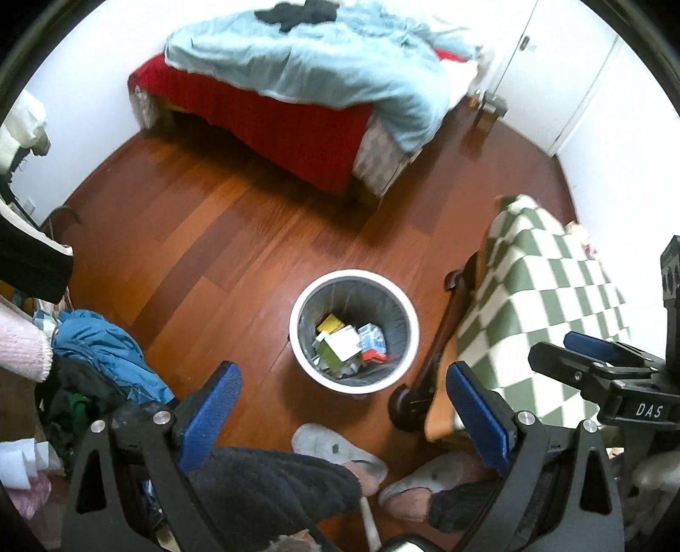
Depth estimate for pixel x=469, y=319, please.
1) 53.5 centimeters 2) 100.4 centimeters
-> 1
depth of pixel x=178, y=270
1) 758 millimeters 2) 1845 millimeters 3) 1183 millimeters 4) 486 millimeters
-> 1
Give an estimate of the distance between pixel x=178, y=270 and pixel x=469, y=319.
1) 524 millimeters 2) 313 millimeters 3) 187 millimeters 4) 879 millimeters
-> 4
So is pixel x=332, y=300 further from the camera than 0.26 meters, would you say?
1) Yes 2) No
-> 1
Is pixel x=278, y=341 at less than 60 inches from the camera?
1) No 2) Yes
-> 2
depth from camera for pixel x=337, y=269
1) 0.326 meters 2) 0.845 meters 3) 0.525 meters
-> 2
